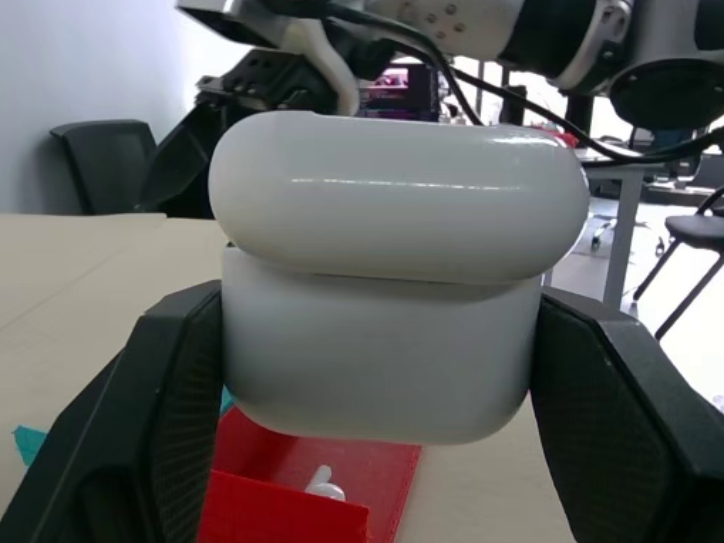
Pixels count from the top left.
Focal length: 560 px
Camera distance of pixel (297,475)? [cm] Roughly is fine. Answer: 28
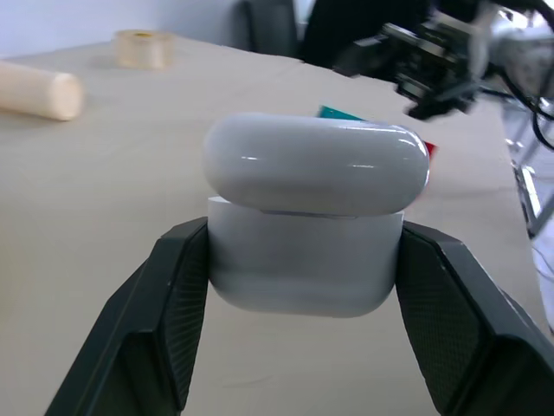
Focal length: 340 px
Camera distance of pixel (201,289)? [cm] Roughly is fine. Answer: 8
